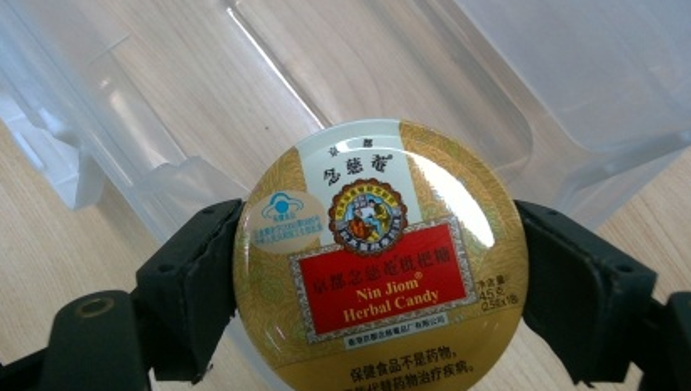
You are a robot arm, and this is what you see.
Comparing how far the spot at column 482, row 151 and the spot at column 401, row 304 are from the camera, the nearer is the spot at column 401, row 304.
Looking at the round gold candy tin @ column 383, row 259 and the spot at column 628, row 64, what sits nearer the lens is the round gold candy tin @ column 383, row 259.
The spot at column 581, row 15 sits 23.6 centimeters from the camera.
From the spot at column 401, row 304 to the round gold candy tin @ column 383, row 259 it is 1.1 centimeters.
